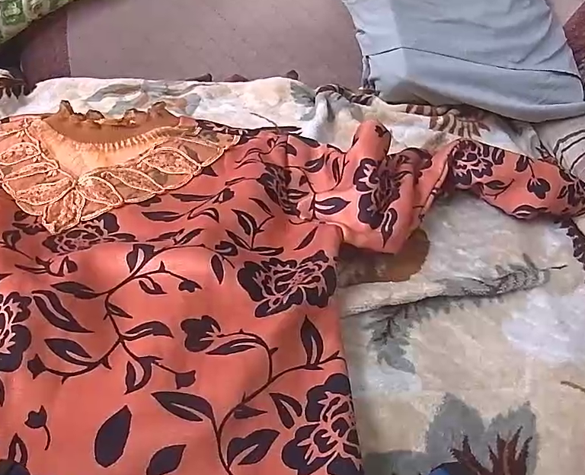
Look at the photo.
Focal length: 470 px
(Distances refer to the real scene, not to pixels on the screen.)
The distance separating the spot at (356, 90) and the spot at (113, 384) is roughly 60.2 cm.
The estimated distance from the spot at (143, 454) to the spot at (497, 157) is 42.0 cm.
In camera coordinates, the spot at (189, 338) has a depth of 26.2 cm.
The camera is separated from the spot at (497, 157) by 44.8 cm.
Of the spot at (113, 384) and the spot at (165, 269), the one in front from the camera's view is the spot at (113, 384).
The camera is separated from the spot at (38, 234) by 33.5 cm.
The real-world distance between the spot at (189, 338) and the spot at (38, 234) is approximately 17.1 cm.
